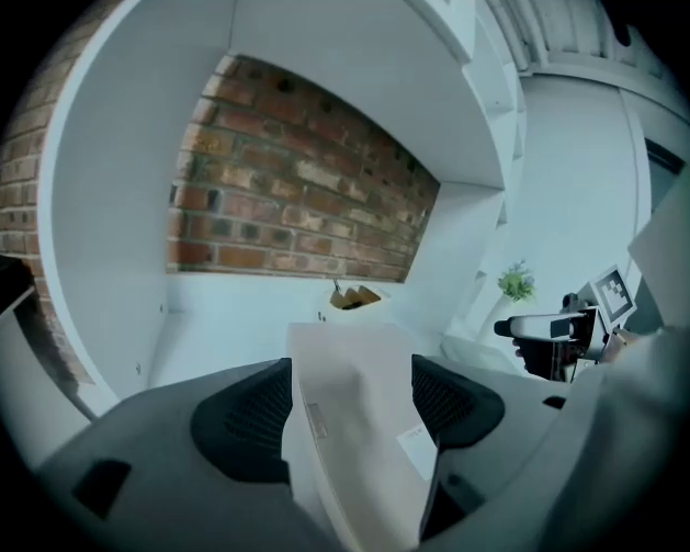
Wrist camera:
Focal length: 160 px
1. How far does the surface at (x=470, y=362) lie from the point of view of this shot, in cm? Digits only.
34.1
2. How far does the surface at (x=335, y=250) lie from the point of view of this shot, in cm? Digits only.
49.1
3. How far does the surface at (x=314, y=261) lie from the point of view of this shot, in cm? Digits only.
46.9
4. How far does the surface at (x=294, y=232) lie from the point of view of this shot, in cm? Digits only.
40.4
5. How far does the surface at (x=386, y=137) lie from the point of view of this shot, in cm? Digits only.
41.1
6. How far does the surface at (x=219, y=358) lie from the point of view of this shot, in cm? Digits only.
21.8
